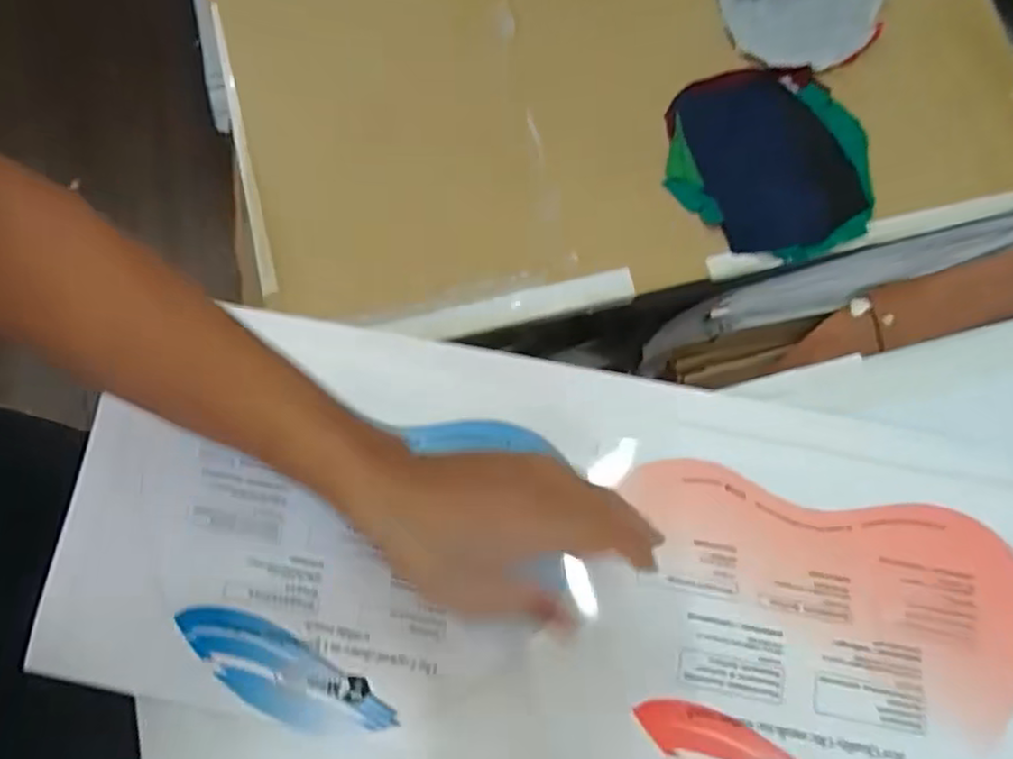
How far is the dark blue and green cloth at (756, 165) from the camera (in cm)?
60.6
